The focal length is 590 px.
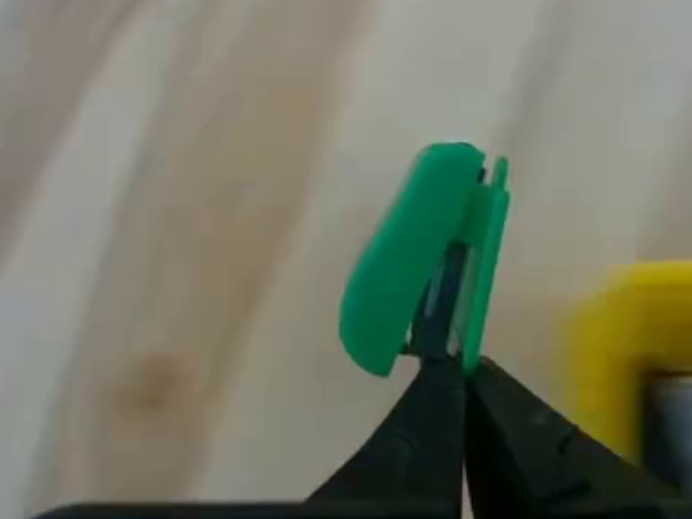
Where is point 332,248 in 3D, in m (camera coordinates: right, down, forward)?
(-0.003, -0.003, 0.154)

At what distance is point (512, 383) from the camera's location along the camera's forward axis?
90 mm

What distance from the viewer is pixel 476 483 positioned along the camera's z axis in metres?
0.084

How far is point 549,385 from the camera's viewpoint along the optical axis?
0.520 ft

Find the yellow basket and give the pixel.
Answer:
(620, 337)

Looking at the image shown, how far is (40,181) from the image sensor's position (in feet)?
0.500

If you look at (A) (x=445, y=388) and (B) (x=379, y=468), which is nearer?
(B) (x=379, y=468)

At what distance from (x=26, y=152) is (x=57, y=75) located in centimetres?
2.0

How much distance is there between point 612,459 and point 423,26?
0.117m

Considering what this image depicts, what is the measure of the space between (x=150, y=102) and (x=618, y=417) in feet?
0.451

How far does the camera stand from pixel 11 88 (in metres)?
0.150

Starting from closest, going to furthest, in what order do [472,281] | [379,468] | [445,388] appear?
1. [379,468]
2. [445,388]
3. [472,281]

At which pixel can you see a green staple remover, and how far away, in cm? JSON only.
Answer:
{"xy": [421, 281], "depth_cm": 10.8}

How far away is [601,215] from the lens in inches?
6.03

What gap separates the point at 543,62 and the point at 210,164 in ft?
0.291

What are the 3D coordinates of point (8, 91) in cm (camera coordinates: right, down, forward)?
(-8.0, -4.0, 15.0)

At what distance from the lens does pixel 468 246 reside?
0.357 feet

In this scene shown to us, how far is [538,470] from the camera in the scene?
6.2cm

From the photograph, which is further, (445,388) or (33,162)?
(33,162)
